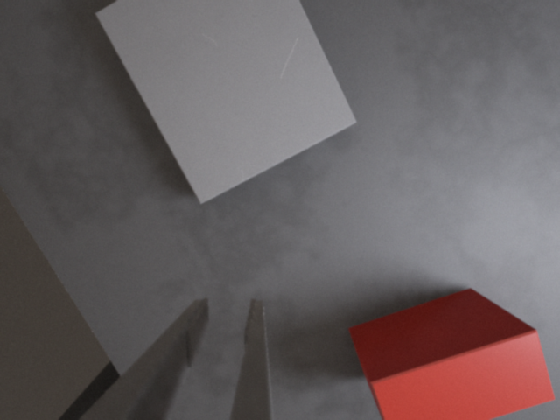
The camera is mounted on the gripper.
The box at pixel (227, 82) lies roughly 5.2 inches from the fingertips.
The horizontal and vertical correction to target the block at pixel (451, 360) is 4.1 inches right and 2.1 inches down.
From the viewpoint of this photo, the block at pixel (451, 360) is 6.3 inches away.
